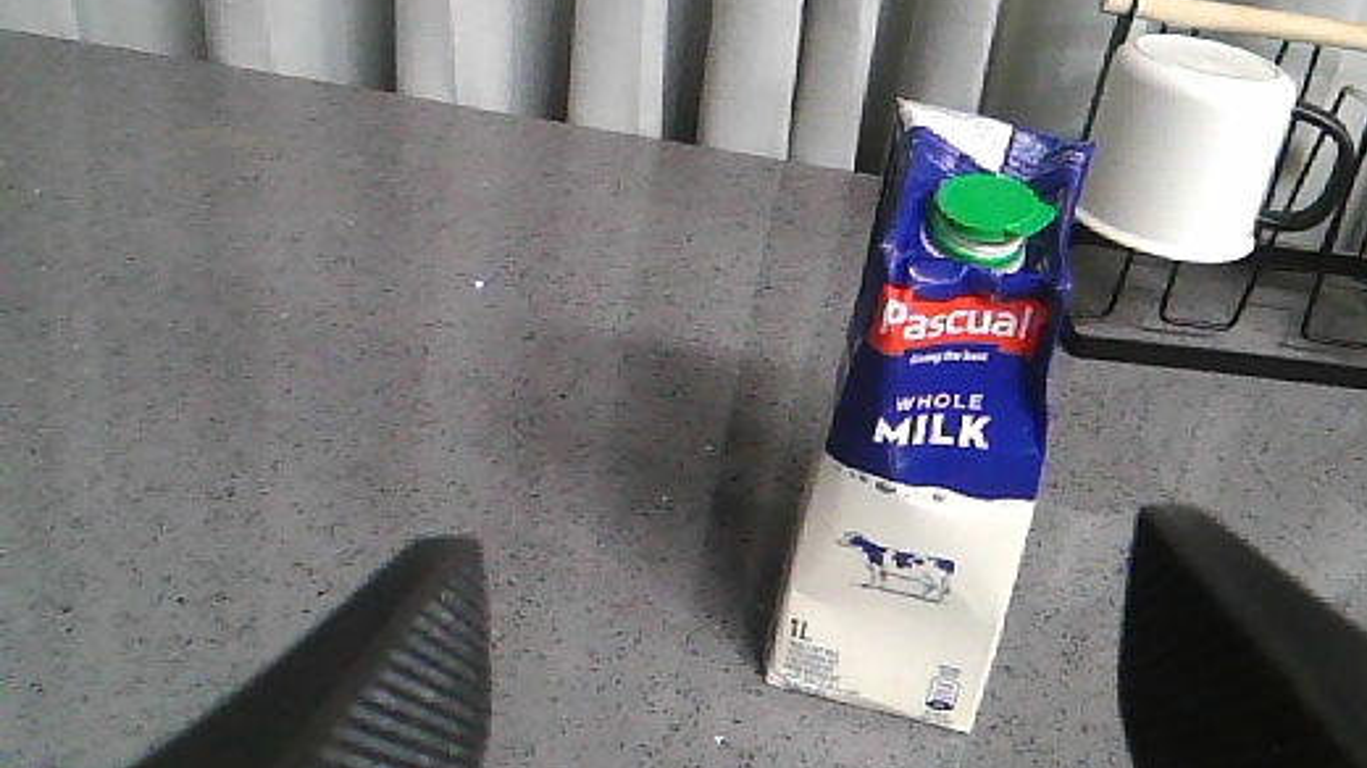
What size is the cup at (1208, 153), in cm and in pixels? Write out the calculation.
Physical span ≈ 13.1 cm
Endpoints: (1095, 125), (1348, 188)
Span in pixels = √((1348 - 1095)² + (188 - 125)²) = 261 px
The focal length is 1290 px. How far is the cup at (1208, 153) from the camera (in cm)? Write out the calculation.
Depth = focal length × physical span / span in pixels = 1290 × 13.1 / 261 = 64.7 cm
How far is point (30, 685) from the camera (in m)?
0.411
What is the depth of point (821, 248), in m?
0.731
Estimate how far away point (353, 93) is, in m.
0.793
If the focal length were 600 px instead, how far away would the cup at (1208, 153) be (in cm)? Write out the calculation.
Depth = focal length × physical span / span in pixels = 600 × 13.1 / 261 = 30.1 cm
